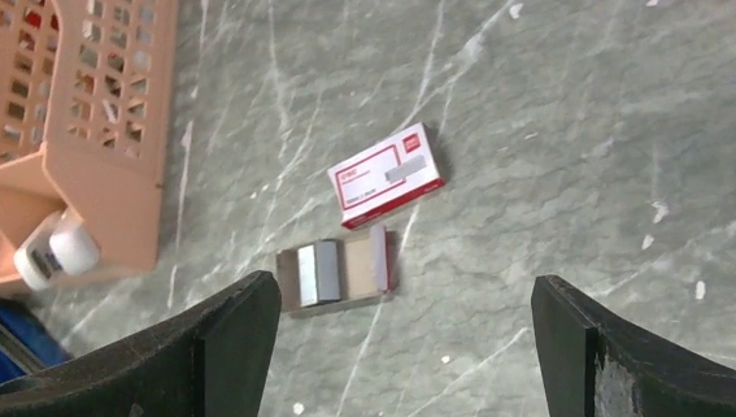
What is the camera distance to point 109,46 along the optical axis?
433mm

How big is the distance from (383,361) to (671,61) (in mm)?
220

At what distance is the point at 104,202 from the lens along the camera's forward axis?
40.3 centimetres

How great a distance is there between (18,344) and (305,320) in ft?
0.801

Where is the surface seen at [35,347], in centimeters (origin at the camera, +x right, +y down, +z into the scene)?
(-24.5, 10.3, 44.1)

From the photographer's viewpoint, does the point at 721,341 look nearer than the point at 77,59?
Yes

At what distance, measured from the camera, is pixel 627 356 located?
0.082 m

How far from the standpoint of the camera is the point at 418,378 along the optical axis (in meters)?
0.300

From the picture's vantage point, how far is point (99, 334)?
442mm

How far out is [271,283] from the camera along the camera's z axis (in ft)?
0.500

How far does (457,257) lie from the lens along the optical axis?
306mm

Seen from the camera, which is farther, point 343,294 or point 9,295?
point 9,295

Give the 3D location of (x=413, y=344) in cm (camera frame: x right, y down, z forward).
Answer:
(2.5, 7.5, 30.6)

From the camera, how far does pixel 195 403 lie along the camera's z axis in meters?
0.100

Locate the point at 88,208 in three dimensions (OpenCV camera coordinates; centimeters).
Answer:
(-18.3, 0.0, 39.1)

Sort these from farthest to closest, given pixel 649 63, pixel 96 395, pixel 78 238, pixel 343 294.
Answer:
1. pixel 78 238
2. pixel 343 294
3. pixel 649 63
4. pixel 96 395

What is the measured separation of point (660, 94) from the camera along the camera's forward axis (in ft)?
0.891

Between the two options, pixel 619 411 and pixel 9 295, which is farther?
pixel 9 295

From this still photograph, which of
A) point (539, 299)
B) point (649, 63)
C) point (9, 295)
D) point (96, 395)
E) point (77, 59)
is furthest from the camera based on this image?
point (9, 295)

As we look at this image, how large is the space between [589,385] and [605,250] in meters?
0.189

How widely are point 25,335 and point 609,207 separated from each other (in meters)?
0.431

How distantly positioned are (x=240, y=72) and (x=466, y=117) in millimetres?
195

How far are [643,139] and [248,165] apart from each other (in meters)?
0.260
